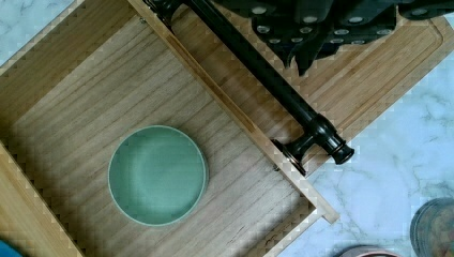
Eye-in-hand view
Does the bowl measure less than 3 inches from side to side? Write 1 for yes and 0 for no.
0

Report the point-to-point distance between the drawer seen at (64,96) and the handle seen at (268,80). (Unit: inches)
roughly 10.9 inches

